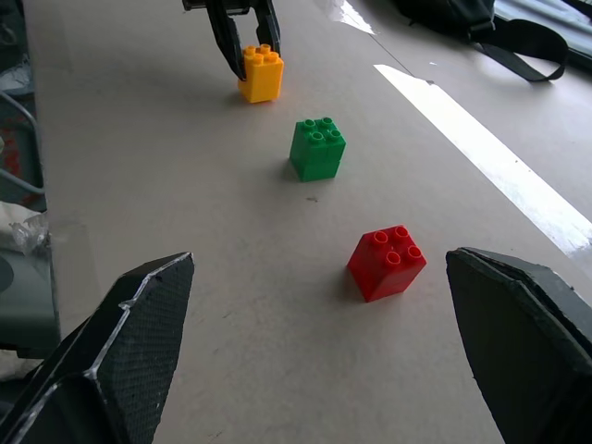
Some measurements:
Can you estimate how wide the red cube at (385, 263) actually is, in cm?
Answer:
about 4.4 cm
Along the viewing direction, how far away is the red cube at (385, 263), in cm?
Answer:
about 20.3 cm
